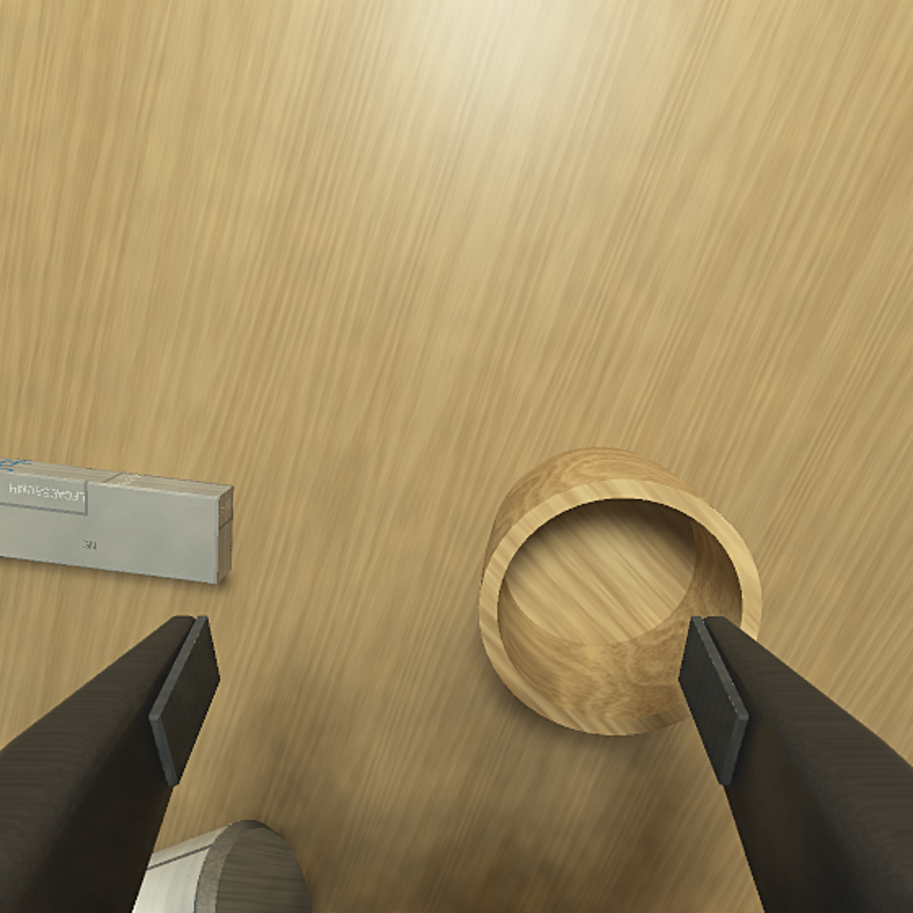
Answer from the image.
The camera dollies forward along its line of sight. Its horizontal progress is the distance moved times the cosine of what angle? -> 76°.
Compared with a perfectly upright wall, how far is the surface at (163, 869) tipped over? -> 2°.
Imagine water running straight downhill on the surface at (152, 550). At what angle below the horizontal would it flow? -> 0°.
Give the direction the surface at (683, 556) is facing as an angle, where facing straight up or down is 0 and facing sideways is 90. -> 0°.
